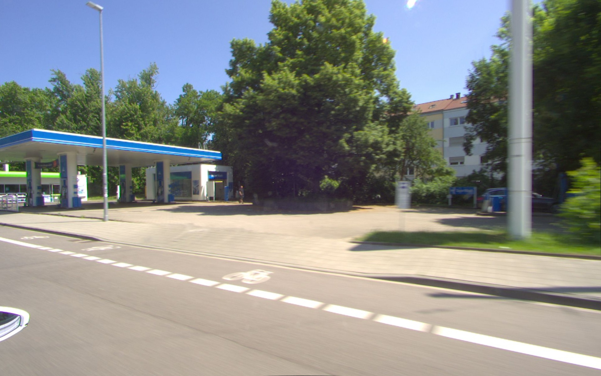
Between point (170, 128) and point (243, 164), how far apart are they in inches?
1094

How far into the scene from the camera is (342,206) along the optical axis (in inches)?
898

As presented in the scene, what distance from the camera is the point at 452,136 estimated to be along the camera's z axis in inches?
1756

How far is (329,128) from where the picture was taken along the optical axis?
20.4 m

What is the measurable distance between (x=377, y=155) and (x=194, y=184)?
25.3m

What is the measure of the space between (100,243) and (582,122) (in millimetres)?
18842

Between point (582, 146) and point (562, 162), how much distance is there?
7.53 meters

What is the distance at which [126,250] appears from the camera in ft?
28.7

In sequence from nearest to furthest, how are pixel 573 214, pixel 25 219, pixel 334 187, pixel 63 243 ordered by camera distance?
pixel 573 214
pixel 63 243
pixel 25 219
pixel 334 187

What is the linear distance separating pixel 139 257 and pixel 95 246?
2.69 metres

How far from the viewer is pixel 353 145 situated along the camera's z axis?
2025 cm

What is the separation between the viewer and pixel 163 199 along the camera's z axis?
3403 cm

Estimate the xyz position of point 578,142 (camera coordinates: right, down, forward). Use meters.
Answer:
(12.05, -2.13, 13.33)

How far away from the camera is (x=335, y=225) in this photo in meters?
12.8

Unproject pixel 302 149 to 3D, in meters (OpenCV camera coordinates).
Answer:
(0.10, -2.82, 20.35)

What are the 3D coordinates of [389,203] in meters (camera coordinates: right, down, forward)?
(8.74, 0.92, 30.24)

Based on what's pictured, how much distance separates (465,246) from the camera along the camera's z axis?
23.3 feet

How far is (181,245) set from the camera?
9.19 m

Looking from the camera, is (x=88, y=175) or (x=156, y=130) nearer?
(x=88, y=175)

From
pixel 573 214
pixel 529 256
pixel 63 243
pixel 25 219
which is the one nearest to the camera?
pixel 529 256

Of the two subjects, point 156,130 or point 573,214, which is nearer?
point 573,214

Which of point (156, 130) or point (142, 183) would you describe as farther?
point (156, 130)

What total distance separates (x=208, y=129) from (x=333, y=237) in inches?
1977
